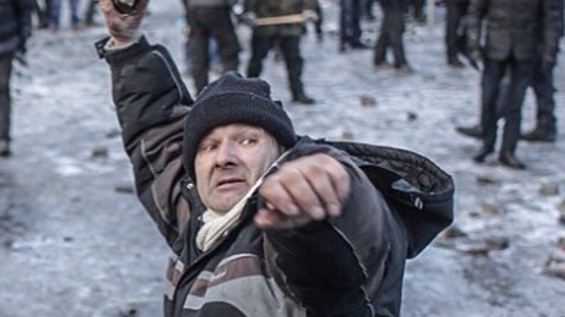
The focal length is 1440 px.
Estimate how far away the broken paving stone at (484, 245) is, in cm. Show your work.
Edge pixels: (461, 253), (509, 238)
Real size ≈ 31.1 cm
Size in the image = √((509 - 461)² + (253 - 238)²) = 50 px
Distance from the camera = focal length × real size / size in the image = 1440 × 31.1 / 50 = 895.7 cm
